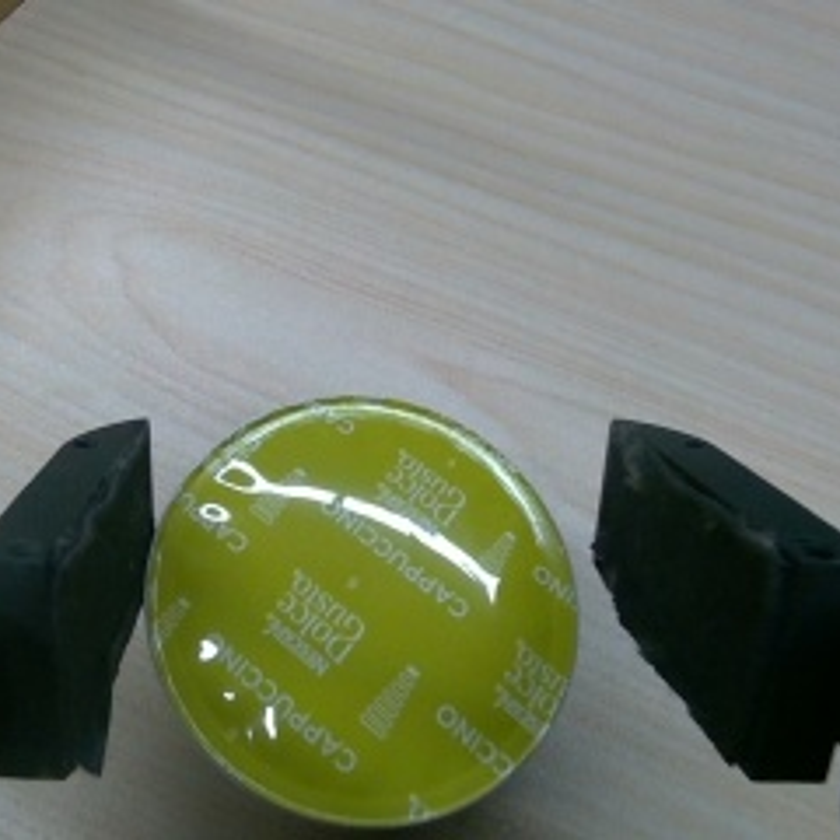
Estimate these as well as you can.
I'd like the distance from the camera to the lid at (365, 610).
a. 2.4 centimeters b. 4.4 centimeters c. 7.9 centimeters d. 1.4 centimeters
c
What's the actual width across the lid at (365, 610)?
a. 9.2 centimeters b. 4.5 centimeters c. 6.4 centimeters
b
